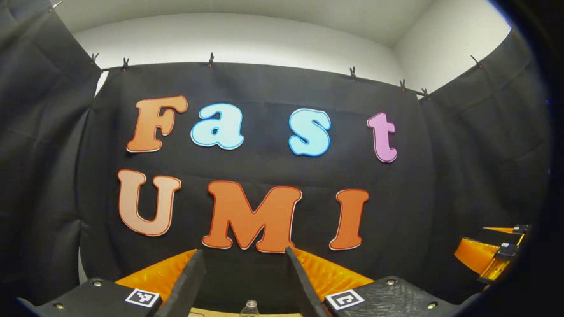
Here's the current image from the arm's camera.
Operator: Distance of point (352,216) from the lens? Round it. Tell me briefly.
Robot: About 73 centimeters.
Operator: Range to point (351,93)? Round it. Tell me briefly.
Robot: Close to 90 centimeters.
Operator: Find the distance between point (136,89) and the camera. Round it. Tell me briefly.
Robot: 71 centimeters.
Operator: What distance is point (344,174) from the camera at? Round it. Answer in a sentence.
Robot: The depth is 77 centimeters.
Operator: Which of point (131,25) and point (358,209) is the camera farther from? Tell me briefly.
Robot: Probably point (131,25).
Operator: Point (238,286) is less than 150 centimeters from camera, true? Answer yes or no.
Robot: yes
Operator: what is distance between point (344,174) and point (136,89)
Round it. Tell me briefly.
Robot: ~101 centimeters
